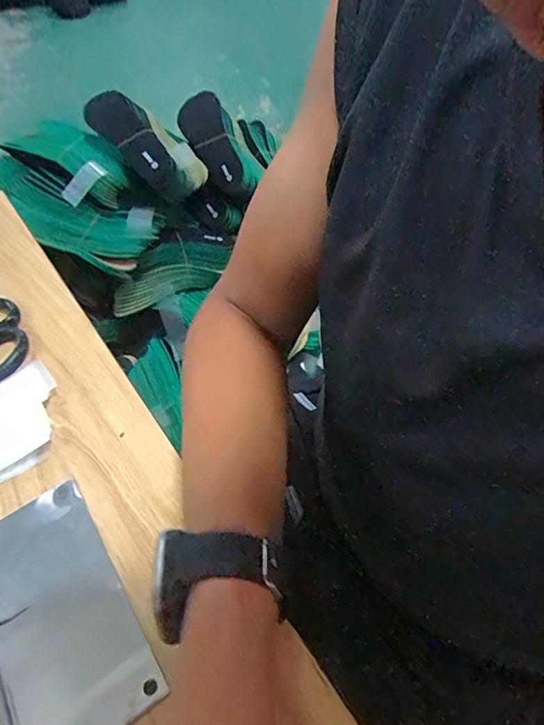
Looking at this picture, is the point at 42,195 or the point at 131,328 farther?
the point at 131,328

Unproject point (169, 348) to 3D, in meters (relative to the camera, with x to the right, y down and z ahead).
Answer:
(-0.211, -0.029, 0.990)

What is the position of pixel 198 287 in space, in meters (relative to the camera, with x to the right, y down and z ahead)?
(-0.150, -0.152, 0.982)

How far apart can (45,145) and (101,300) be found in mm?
297

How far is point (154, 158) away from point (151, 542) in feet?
2.420

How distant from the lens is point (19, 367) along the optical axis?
0.382 metres

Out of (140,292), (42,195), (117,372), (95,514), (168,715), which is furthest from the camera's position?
(140,292)

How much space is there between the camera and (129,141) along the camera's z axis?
0.838 meters

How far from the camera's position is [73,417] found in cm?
35.6

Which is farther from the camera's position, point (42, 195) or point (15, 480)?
point (42, 195)

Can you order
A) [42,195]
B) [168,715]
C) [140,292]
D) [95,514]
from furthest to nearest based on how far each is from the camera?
[140,292]
[42,195]
[95,514]
[168,715]

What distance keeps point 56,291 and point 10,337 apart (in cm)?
6.0

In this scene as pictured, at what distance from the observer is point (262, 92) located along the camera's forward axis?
201.7cm

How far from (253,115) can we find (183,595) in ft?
6.812

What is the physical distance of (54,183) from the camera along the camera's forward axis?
0.861 meters

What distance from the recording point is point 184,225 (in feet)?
3.039

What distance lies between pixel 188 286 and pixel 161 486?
70.6 cm

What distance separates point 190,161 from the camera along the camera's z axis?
2.887 ft

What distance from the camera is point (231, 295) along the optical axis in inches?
13.18

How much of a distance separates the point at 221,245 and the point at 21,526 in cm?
75.0

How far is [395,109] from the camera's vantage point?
0.229m

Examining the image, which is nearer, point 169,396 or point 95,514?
point 95,514

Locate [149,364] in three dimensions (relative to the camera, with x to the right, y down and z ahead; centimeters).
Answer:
(-24.5, 0.5, 96.0)
